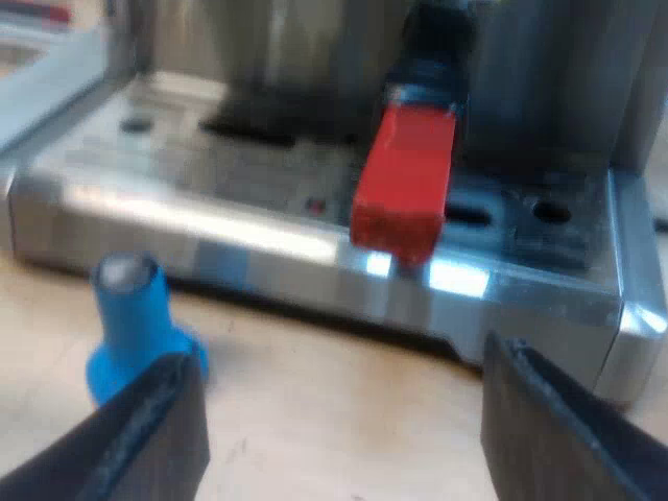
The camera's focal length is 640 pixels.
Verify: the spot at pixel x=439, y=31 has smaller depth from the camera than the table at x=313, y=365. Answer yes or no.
Yes
